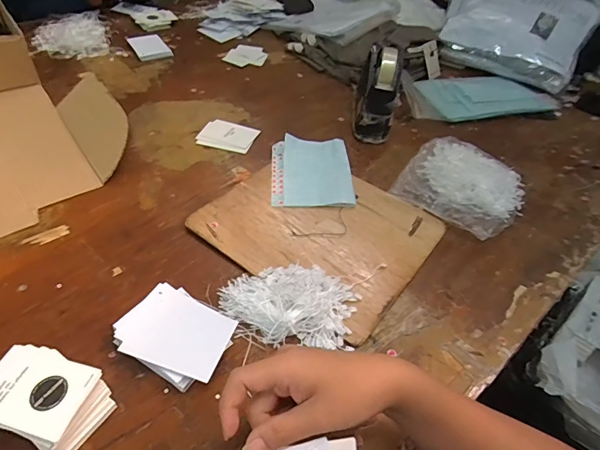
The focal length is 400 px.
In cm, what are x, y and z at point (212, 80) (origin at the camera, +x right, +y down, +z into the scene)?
(-18.1, -29.9, 82.6)

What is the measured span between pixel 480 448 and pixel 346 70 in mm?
757

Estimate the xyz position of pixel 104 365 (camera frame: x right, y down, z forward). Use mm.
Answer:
(-199, 143, 405)

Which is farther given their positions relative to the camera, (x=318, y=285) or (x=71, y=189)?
(x=71, y=189)

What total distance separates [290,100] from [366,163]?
22.7 cm

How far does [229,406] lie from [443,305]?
11.97 inches

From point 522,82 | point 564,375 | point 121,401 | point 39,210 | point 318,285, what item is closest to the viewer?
point 121,401

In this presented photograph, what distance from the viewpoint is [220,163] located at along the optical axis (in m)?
0.650

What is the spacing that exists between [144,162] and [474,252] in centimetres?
51.7

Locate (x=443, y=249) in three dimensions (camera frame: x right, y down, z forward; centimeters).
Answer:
(19.7, 3.4, 54.8)

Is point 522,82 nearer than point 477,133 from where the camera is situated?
No

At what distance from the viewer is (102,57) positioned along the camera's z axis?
85.9 centimetres

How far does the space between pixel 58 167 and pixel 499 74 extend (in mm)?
920

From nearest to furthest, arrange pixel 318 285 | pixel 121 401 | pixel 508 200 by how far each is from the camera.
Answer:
1. pixel 121 401
2. pixel 318 285
3. pixel 508 200

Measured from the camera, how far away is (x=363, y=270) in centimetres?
50.2

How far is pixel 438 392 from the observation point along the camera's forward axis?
1.021 ft

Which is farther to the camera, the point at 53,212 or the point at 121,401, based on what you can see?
the point at 53,212

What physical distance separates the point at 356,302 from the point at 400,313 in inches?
2.15

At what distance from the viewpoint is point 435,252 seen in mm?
541

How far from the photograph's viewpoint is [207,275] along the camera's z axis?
489 mm

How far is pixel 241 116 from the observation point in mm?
737

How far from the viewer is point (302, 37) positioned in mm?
940

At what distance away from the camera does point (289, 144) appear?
67.3cm
